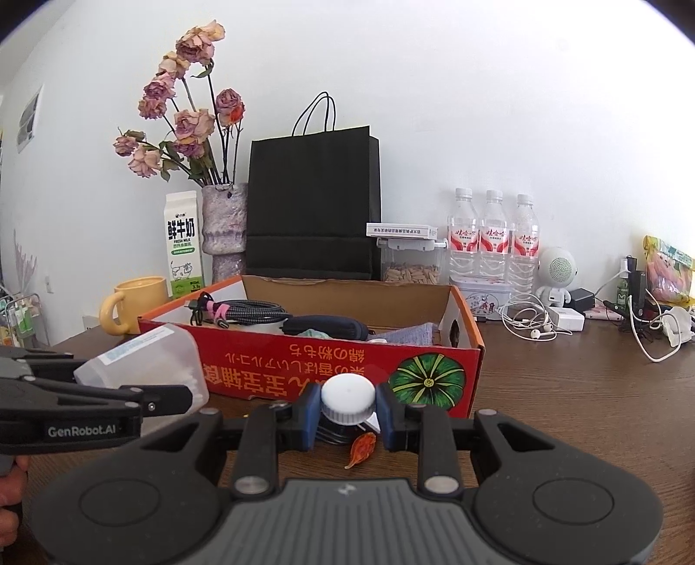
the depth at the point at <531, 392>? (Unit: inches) 11.4 inches
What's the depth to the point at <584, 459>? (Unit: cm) 5.4 centimetres
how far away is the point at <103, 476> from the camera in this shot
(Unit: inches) 1.8 inches
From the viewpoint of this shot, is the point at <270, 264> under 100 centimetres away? yes
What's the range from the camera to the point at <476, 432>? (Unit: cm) 8.3 centimetres
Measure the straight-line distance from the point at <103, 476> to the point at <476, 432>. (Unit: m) 0.096 metres
